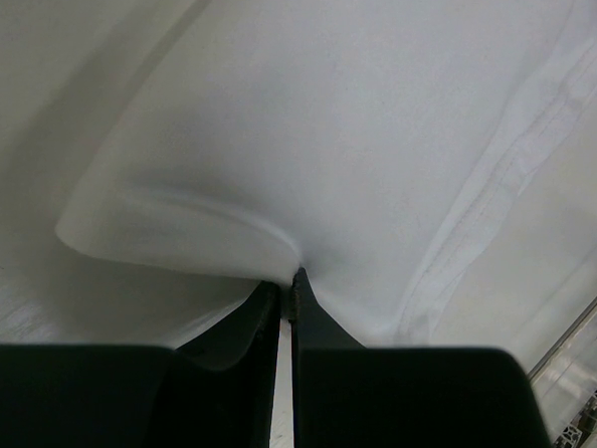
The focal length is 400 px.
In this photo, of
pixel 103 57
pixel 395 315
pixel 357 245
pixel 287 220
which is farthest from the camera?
pixel 395 315

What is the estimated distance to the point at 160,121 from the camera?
103 millimetres

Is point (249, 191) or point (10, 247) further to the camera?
point (249, 191)

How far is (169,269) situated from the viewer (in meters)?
0.123

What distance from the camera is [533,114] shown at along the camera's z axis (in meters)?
0.212

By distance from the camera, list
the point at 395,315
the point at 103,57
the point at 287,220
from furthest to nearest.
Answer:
1. the point at 395,315
2. the point at 287,220
3. the point at 103,57

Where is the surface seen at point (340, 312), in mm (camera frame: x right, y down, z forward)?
(19, 41, 183)

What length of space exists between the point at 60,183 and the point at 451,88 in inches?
5.82

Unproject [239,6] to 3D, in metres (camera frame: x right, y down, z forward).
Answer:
(-0.015, -0.056, 0.101)

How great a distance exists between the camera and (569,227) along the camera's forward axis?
0.317 m

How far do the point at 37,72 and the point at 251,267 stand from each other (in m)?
0.083

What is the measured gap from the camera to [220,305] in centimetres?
14.3

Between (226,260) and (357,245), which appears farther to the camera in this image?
(357,245)

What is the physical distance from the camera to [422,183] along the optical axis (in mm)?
178

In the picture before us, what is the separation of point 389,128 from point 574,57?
0.139 meters

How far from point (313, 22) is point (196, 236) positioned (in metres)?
0.072

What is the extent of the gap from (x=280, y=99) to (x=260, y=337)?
70 millimetres

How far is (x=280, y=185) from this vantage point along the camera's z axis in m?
0.132

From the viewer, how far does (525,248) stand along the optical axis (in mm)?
280

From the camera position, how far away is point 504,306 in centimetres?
30.4

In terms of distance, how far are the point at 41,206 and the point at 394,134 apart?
0.121 metres

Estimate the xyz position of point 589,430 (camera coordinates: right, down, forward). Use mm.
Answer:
(661, 469, 876)

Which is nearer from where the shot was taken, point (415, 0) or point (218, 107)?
point (218, 107)
